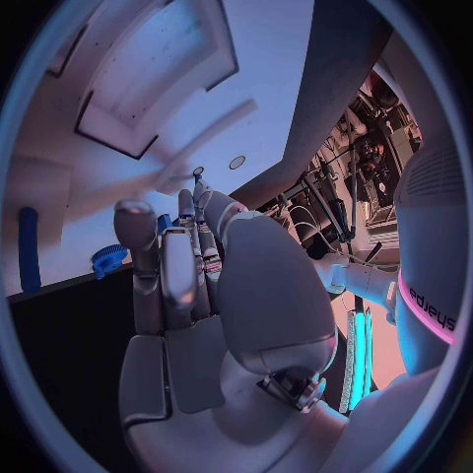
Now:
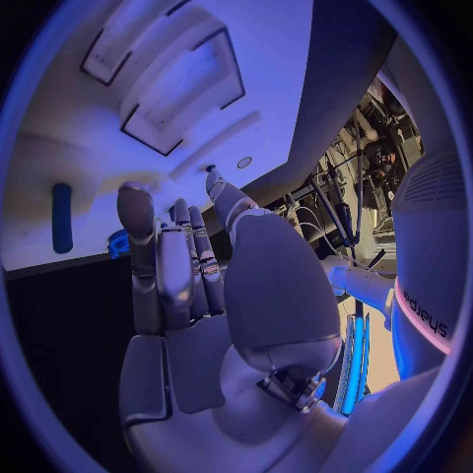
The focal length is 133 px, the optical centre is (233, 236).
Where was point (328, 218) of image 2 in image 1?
[322, 214]
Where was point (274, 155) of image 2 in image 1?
[269, 152]
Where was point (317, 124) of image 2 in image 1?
[314, 117]
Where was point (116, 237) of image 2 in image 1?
[100, 257]
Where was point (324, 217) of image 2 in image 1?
[319, 214]
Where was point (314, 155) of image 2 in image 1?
[309, 151]
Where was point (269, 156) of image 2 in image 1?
[264, 154]
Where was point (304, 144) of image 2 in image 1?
[299, 140]
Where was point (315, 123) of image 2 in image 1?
[312, 116]
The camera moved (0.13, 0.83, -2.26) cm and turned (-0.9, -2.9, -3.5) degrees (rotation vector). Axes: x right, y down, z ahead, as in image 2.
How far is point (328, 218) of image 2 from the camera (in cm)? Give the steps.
Same point in image 1: (322, 214)
Lens distortion: too large to triangulate
Estimated depth ≈ 125.8 cm
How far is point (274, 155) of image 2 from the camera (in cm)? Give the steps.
Same point in image 1: (269, 152)
Lens distortion: too large to triangulate
Estimated depth ≈ 20.4 cm
